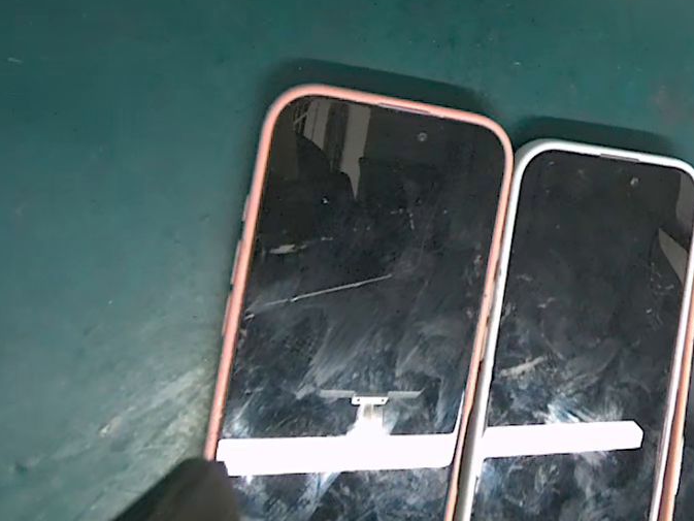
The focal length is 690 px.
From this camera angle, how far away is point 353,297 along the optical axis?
0.723 feet

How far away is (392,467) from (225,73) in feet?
0.397

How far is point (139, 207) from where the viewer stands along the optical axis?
0.702ft

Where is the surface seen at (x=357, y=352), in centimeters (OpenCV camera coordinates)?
(0.5, 2.5, 22.4)

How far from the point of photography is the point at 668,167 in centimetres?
22.1

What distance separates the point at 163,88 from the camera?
20.7 cm

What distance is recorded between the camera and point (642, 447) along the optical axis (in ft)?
0.795

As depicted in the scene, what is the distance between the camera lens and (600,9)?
0.215m

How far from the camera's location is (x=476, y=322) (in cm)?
22.6

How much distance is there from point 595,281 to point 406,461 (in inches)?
3.11

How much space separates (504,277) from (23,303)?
0.128 metres

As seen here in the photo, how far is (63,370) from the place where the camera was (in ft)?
0.725

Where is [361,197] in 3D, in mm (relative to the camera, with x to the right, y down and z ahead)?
(5, -18, 213)

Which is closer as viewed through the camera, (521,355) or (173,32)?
(173,32)

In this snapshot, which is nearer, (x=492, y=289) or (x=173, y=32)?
(x=173, y=32)

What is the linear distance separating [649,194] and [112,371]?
16.6cm

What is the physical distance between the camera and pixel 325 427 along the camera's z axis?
0.228 m

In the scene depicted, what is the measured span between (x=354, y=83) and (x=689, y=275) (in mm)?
132

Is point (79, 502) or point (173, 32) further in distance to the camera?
point (79, 502)

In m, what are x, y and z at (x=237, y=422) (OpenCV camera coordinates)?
(-0.026, 0.040, 0.225)

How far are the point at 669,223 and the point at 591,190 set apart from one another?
3.3cm
